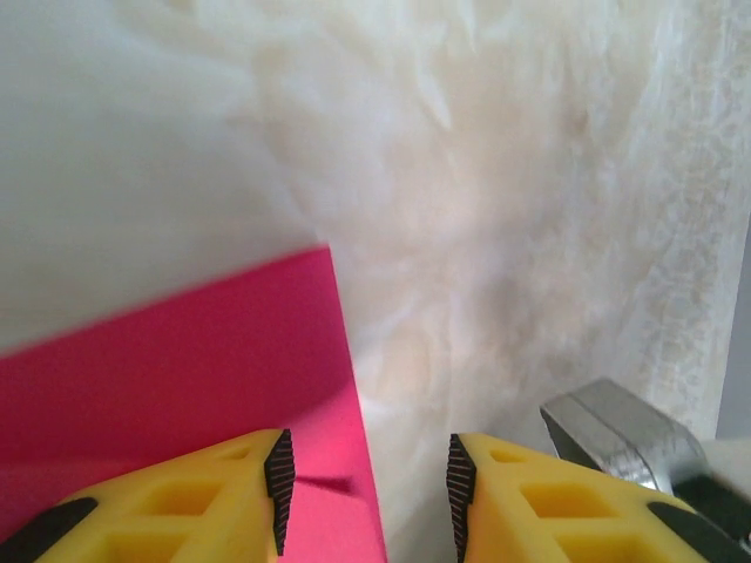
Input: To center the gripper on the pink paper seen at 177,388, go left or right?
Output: Left.
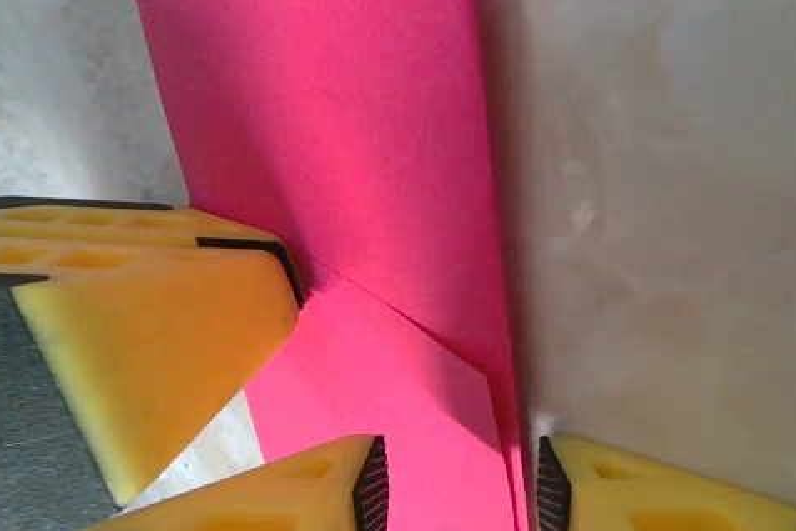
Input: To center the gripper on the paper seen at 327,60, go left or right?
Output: Left.
